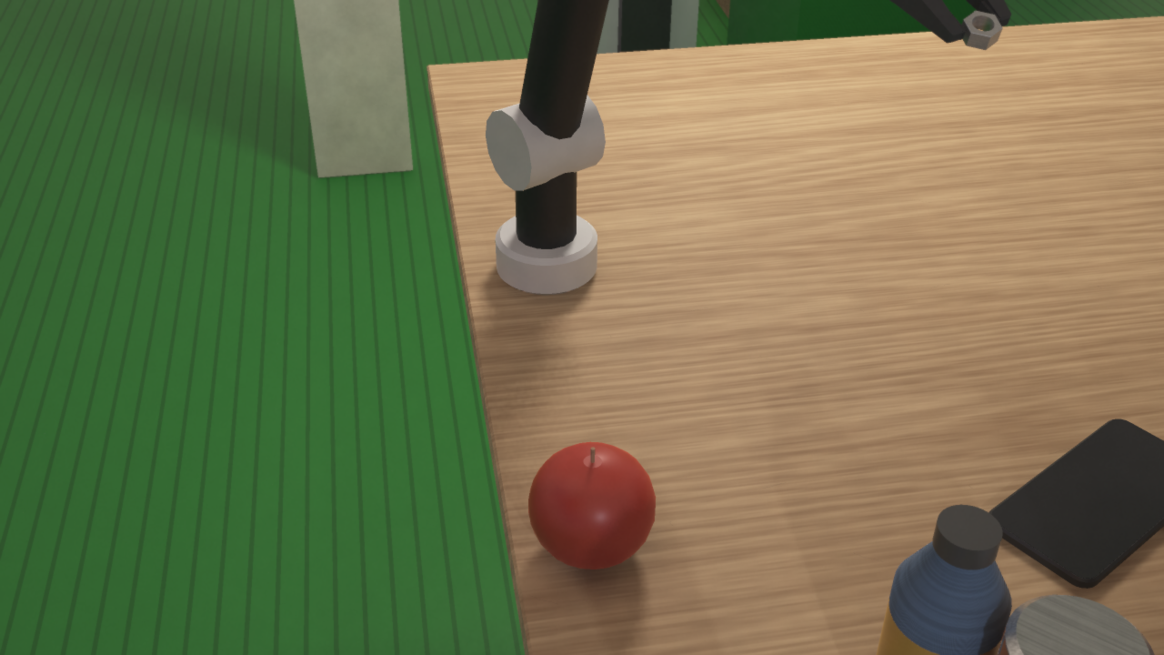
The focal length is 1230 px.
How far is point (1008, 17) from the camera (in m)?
0.585
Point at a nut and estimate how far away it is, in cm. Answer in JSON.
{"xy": [984, 24], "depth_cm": 58.6}
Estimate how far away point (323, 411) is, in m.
1.981
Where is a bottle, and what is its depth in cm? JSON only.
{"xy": [949, 590], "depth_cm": 58.1}
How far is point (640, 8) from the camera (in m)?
2.872
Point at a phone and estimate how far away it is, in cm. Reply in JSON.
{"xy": [1090, 504], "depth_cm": 78.9}
